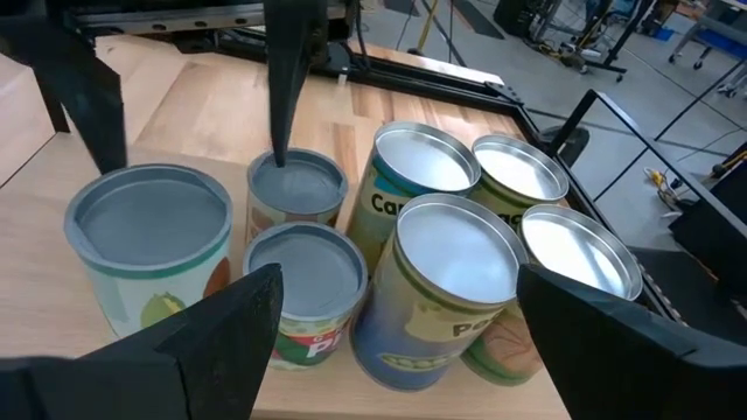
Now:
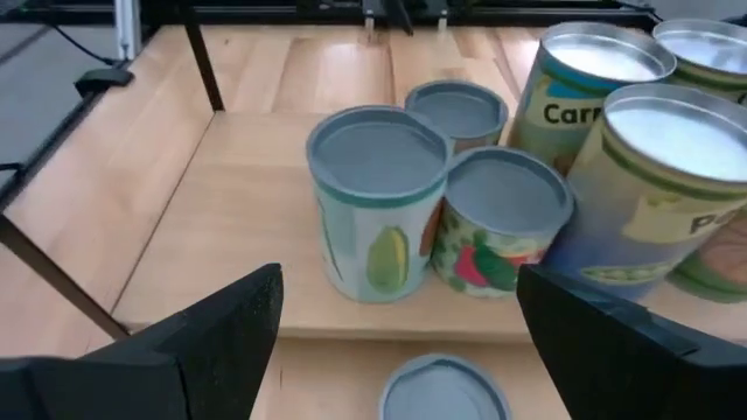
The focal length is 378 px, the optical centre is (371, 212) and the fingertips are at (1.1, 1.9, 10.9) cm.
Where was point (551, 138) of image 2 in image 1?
[377, 223]
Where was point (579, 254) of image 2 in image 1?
[374, 340]
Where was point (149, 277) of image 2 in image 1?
out of view
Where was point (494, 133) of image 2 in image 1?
[329, 211]
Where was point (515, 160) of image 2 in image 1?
[333, 239]
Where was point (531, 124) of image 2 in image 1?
[363, 207]
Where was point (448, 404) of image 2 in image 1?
out of view
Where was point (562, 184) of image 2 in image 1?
[363, 272]
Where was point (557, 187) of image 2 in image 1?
[359, 273]
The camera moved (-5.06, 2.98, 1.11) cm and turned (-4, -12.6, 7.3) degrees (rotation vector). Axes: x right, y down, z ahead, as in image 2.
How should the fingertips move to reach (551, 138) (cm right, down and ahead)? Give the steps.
Same point in image 1: (377, 223)
Lens distortion: small
With the camera's turn undone = (377, 223) rotated by (4, 12.6, -7.3) degrees = (461, 190)
Shift in x = 461 - 551 = -90 px
Pixels from centre = 461 - 371 = 90 px
Depth = (focal length · move right - pixels from centre · move ahead) / shift = (378 · (-5.06) - 90 · 1.11) / (-90) = (-1912.68 - 99.9) / (-90) = -2012.58 / (-90) = 22.4 cm
Right of the camera = (x - centre x) · depth / focal length = (551 - 371) · 22.4 / 378 = 10.7 cm
Down from the camera = (y - centre y) · depth / focal length = (138 - 212) · 22.4 / 378 = -4.4 cm
Offset = (right, down, depth) - fingertips = (10.7, -4.4, 22.4) - (1.1, 1.9, 10.9) = (9.6, -6.3, 11.5) cm
Between the fingers? no
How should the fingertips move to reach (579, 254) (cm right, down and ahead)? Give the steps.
Same point in image 1: (374, 340)
Lens distortion: small
With the camera's turn undone = (374, 340) rotated by (4, 12.6, -7.3) degrees = (472, 308)
Shift in x = 472 - 579 = -107 px
Pixels from centre = 472 - 371 = 101 px
Depth = (focal length · move right - pixels from centre · move ahead) / shift = (378 · (-5.06) - 101 · 1.11) / (-107) = (-1912.68 - 112.11) / (-107) = -2024.79 / (-107) = 18.9 cm
Right of the camera = (x - centre x) · depth / focal length = (579 - 371) · 18.9 / 378 = 10.4 cm
Down from the camera = (y - centre y) · depth / focal length = (254 - 212) · 18.9 / 378 = 2.1 cm
Offset = (right, down, depth) - fingertips = (10.4, 2.1, 18.9) - (1.1, 1.9, 10.9) = (9.3, 0.2, 8.0) cm
Between the fingers? no
